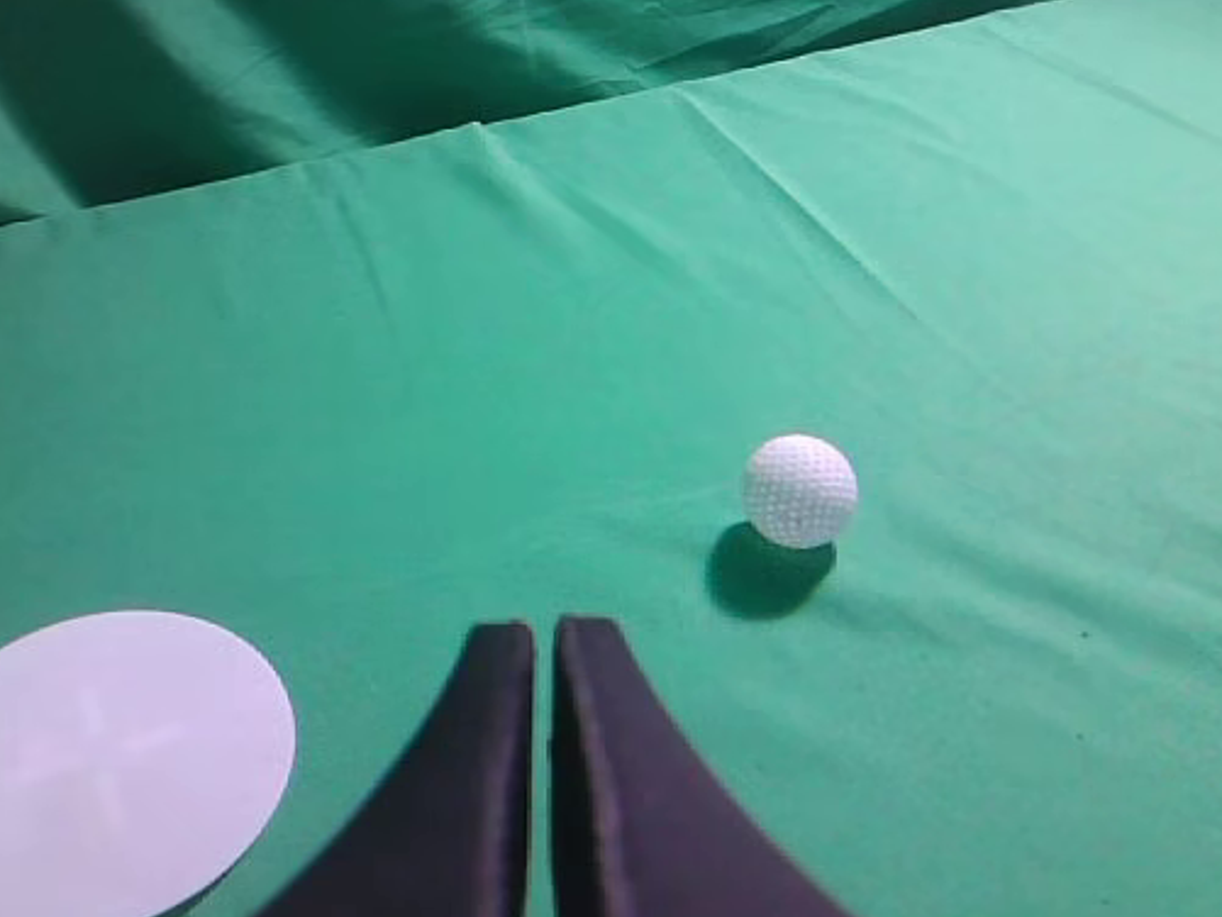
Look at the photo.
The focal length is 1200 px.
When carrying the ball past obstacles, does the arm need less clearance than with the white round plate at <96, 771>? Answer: yes
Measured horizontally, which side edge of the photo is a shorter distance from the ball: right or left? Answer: right
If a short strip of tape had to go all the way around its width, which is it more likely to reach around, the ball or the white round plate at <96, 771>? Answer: the ball
